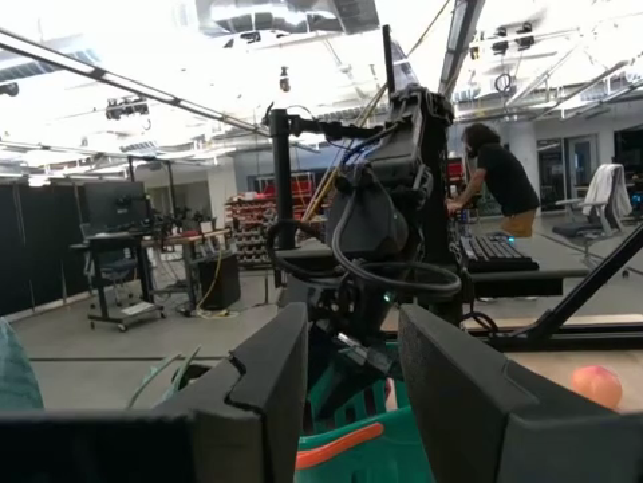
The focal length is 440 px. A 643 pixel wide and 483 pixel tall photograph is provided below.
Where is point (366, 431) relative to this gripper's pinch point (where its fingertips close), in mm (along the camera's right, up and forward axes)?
(27, -128, 227)

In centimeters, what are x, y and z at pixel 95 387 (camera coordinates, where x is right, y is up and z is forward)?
(-140.8, -90.7, 265.4)

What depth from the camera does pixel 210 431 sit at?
38mm

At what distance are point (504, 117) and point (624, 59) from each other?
133.1 cm

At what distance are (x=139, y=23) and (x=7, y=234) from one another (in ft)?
8.050

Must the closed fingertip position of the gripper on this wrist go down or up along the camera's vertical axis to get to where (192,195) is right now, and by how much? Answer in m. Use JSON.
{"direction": "up", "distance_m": 0.591}

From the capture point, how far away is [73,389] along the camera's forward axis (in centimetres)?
264.5

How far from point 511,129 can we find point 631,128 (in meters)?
1.295

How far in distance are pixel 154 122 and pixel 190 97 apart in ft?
2.018

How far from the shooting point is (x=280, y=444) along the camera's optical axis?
0.070 meters

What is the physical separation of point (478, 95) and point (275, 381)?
550.7 centimetres

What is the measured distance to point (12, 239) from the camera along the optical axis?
428.6 centimetres

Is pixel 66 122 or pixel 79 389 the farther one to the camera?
pixel 66 122

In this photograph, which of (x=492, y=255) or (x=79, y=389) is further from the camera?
(x=79, y=389)

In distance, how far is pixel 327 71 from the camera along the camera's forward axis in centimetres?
488.5

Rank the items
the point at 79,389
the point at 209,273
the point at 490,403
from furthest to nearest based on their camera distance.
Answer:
the point at 209,273 > the point at 79,389 > the point at 490,403

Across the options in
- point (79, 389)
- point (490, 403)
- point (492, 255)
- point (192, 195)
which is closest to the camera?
point (490, 403)

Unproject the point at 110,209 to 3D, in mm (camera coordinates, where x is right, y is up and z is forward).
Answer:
(-2060, 306, 4184)

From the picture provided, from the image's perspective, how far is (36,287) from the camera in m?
4.477

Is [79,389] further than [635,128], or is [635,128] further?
[635,128]

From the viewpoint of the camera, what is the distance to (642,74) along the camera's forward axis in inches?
188.50

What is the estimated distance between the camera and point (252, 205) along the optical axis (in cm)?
483.1

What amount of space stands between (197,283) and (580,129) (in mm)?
4530

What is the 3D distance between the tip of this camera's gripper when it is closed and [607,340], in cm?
72.4

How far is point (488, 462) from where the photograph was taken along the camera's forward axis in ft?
0.206

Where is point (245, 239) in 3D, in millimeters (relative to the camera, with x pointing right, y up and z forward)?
(-851, 21, 4859)

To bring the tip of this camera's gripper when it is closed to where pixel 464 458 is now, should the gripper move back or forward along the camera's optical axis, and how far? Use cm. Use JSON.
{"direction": "back", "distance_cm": 3.9}
